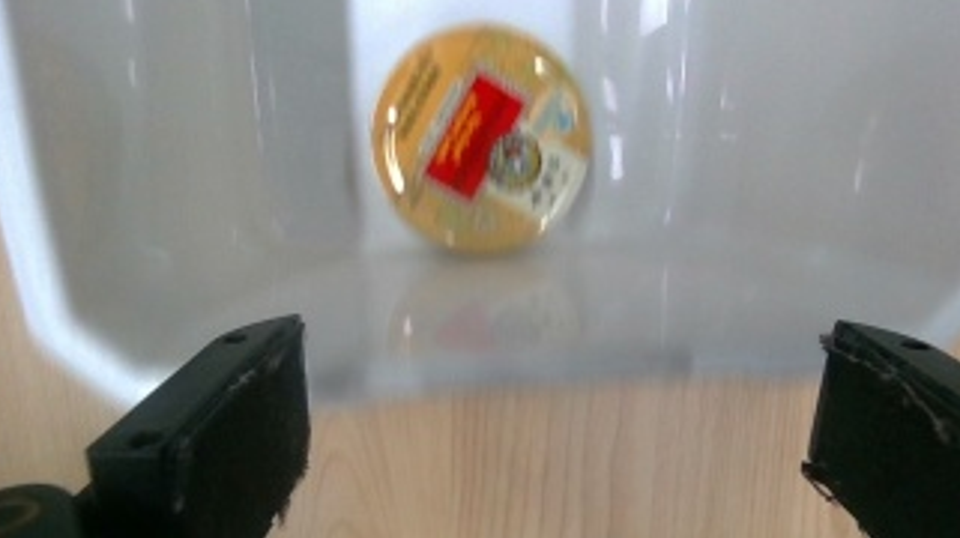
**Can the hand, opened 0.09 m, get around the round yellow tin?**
Yes.

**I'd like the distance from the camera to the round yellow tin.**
0.195 m.

